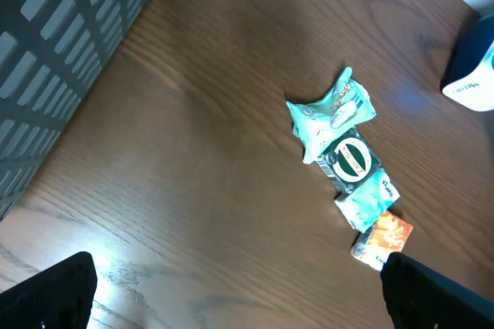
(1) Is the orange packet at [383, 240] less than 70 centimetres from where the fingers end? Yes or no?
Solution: Yes.
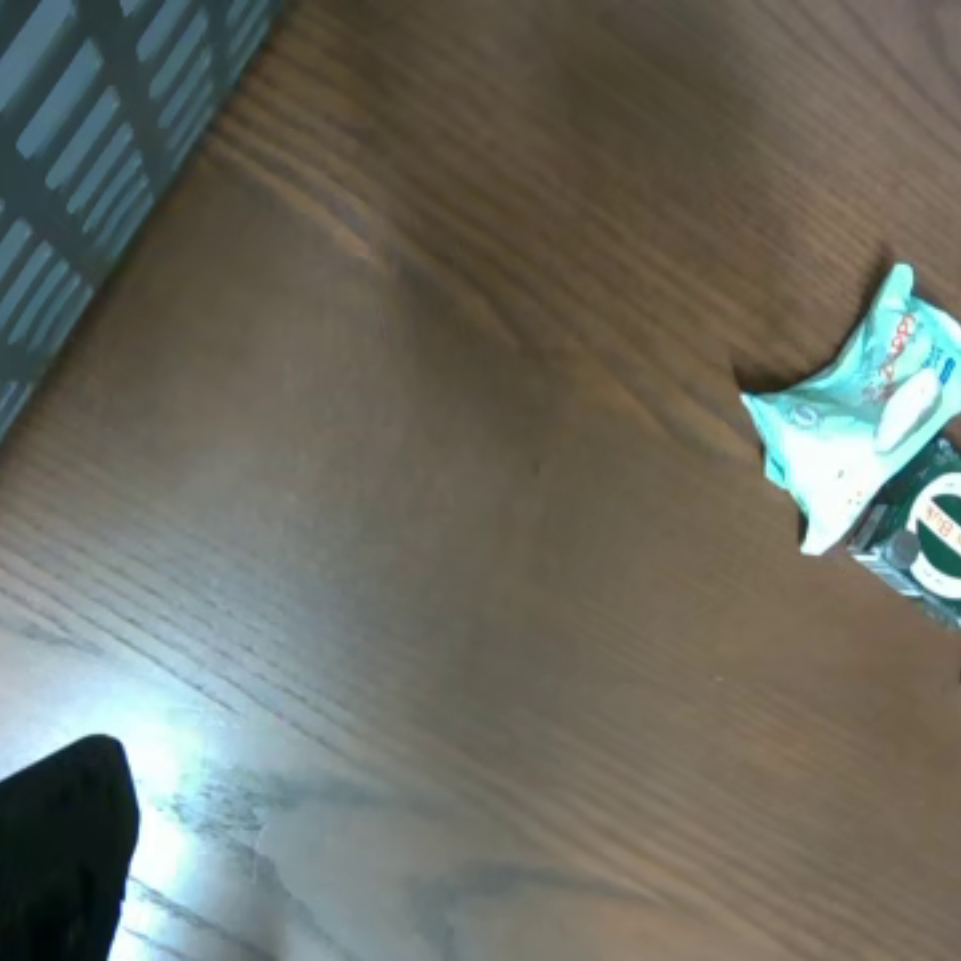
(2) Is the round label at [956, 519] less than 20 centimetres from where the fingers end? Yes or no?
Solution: No.
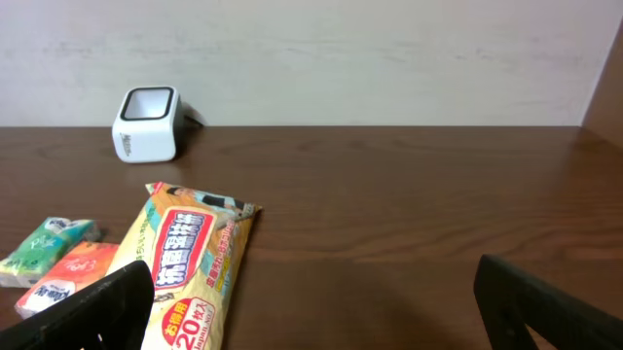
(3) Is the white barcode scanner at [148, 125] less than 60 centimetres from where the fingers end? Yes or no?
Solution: Yes.
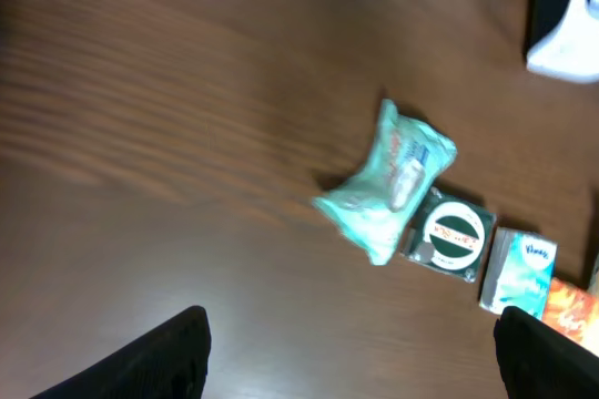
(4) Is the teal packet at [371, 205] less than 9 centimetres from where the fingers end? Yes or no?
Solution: No.
